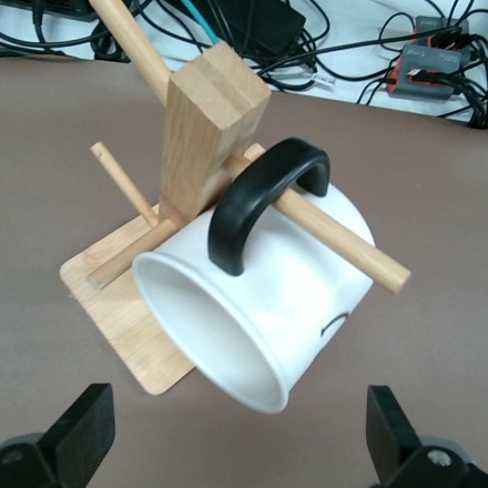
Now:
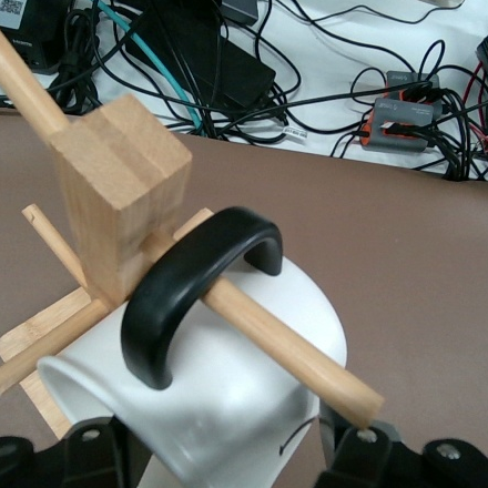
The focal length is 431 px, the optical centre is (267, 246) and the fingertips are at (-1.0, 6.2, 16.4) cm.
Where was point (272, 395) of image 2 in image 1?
[320, 283]
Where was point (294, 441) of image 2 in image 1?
[331, 329]
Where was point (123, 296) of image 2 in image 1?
[198, 210]
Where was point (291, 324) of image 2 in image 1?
[341, 222]
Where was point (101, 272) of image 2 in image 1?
[182, 190]
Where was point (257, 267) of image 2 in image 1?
[308, 190]
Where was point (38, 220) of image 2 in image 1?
[104, 156]
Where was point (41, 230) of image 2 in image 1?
[107, 165]
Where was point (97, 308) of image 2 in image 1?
[169, 226]
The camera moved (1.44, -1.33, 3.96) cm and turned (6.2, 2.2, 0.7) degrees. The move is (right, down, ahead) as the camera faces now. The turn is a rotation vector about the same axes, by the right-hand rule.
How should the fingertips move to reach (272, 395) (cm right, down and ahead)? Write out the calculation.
Same point in image 1: (320, 283)
Lens distortion: small
Without the rotation = (320, 283) rotated by (-6.2, -2.2, -0.7) degrees = (305, 330)
Shift in y = 330 − 395 = -65 px
Pixels from centre = 330 − 246 = 84 px
Depth = (focal length × move down − pixels from centre × move ahead) ÷ shift = (431 × (-1.33) − 84 × 3.96) ÷ (-65) = (-573.23 − 332.64) ÷ (-65) = -905.87 ÷ (-65) = 13.9 cm
Right of the camera = (x − centre x) × depth ÷ focal length = (272 − 267) × 13.9 ÷ 431 = 0.2 cm
Down from the camera = (y − centre y) × depth ÷ focal length = (395 − 246) × 13.9 ÷ 431 = 4.8 cm
Offset = (right, down, depth) − fingertips = (0.2, 4.8, 13.9) − (-1.0, 6.2, 16.4) = (1.2, -1.4, -2.5) cm
If I closed now, would that point be between the fingertips? maybe
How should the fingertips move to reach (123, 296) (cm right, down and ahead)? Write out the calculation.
Same point in image 1: (198, 210)
Lens distortion: small
Without the rotation = (198, 210) rotated by (-6.2, -2.2, -0.7) degrees = (181, 258)
Shift in x = 181 − 123 = 58 px
Pixels from centre = 181 − 267 = -86 px
Depth = (focal length × move right − pixels from centre × move ahead) ÷ shift = (431 × 1.44 − (-86) × 3.96) ÷ 58 = (620.64 − (-340.56)) ÷ 58 = 961.2 ÷ 58 = 16.6 cm
Right of the camera = (x − centre x) × depth ÷ focal length = (123 − 267) × 16.6 ÷ 431 = -5.5 cm
Down from the camera = (y − centre y) × depth ÷ focal length = (296 − 246) × 16.6 ÷ 431 = 1.9 cm
Offset = (right, down, depth) − fingertips = (-5.5, 1.9, 16.6) − (-1.0, 6.2, 16.4) = (-4.5, -4.3, 0.2) cm
If I closed now, would that point be between the fingertips? no
